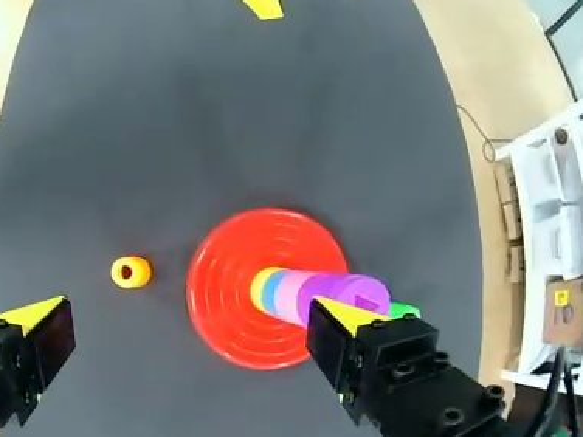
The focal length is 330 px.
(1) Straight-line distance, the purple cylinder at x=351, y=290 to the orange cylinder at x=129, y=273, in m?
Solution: about 0.212 m
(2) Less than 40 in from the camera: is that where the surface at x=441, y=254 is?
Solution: yep
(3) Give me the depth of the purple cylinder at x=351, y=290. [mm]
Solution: about 156 mm
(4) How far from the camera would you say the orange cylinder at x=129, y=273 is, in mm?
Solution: about 273 mm
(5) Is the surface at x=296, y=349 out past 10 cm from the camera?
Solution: yep
